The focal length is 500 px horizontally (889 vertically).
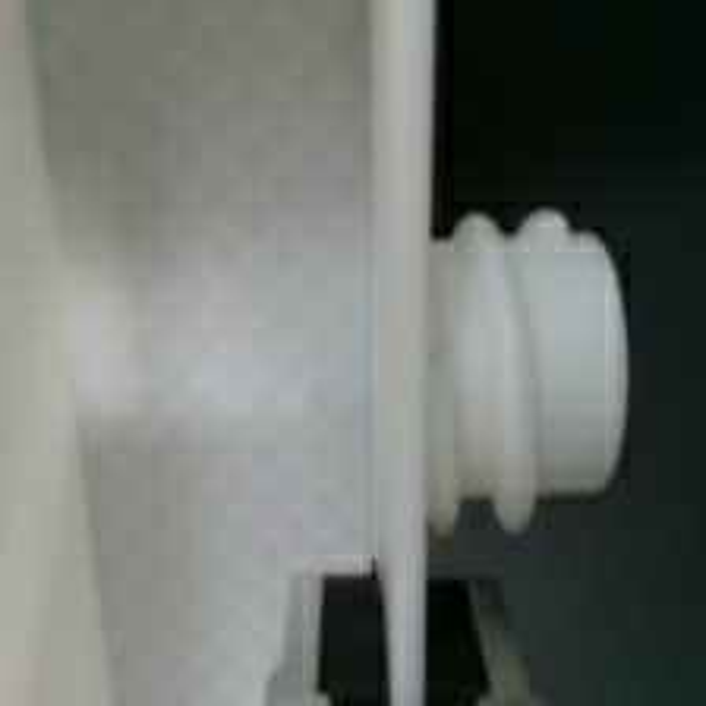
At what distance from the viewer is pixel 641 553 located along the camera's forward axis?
131 mm

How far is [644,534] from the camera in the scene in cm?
13.0

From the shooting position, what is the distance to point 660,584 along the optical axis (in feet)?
0.435

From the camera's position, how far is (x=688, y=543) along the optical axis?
0.429ft

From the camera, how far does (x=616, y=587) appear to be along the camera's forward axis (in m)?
0.132

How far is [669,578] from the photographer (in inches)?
5.21

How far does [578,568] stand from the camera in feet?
0.428

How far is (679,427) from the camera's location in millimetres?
125

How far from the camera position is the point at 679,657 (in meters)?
0.137
